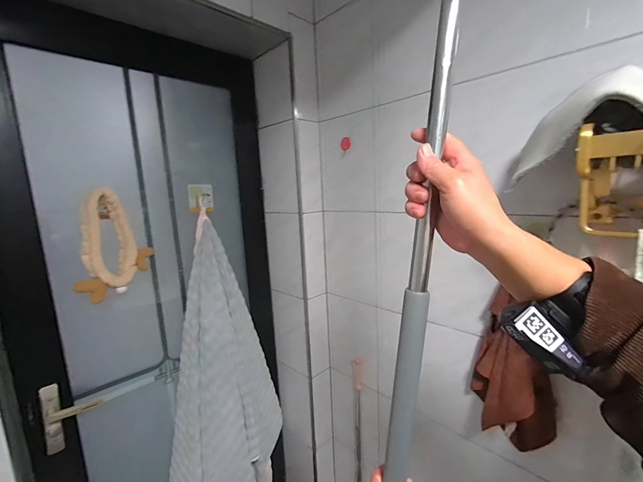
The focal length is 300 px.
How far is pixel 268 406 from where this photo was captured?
117.9 centimetres

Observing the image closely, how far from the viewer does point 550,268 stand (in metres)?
0.27

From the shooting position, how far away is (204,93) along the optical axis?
39.89 inches

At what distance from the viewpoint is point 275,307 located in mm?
1213

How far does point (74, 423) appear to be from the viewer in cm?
81.6

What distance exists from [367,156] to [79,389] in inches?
41.51

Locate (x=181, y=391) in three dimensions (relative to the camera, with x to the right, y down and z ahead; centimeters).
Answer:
(-44.1, 47.6, 95.6)

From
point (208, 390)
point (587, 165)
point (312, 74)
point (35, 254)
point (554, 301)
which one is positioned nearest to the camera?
point (554, 301)

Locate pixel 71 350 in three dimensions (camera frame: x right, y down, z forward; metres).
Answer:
(-0.673, 0.293, 0.814)

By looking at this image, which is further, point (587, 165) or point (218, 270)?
point (218, 270)

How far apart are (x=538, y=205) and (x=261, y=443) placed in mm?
1137

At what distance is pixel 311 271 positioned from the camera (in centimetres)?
107.5

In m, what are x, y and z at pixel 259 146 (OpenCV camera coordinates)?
(-0.231, -0.347, 1.117)

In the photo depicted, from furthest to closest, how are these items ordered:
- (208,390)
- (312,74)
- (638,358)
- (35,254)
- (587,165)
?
(312,74)
(208,390)
(35,254)
(587,165)
(638,358)

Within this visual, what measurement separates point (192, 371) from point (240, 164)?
27.99 inches

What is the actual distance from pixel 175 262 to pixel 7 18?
0.67m

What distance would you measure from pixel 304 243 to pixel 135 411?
0.78m

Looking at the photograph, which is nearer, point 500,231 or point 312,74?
point 500,231

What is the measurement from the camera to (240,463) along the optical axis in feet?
3.23

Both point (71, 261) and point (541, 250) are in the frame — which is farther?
point (71, 261)

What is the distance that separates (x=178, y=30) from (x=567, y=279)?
1.06 metres

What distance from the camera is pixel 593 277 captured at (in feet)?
0.85

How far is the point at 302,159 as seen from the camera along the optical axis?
103.0cm
